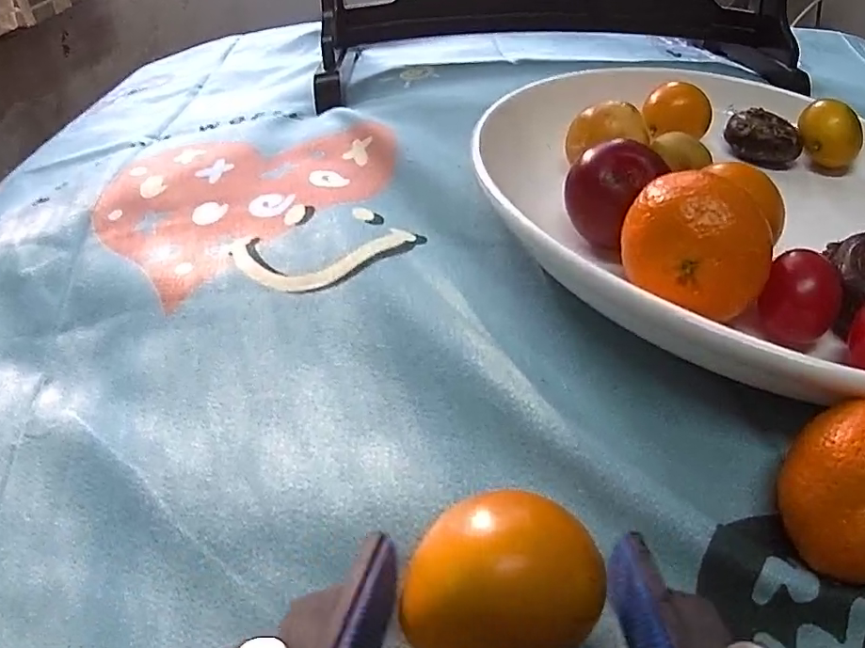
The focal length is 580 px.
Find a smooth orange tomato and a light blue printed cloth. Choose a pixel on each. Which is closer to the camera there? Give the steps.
Smooth orange tomato: at (502, 582), depth ≈ 9.7 cm
Light blue printed cloth: at (124, 411), depth ≈ 15.7 cm
Compare the depths: 9.7 < 15.7
Closer to the camera: smooth orange tomato
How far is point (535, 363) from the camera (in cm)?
17.6
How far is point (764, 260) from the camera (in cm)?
15.5
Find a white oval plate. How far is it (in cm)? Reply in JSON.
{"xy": [531, 150], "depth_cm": 23.7}
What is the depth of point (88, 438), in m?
0.15
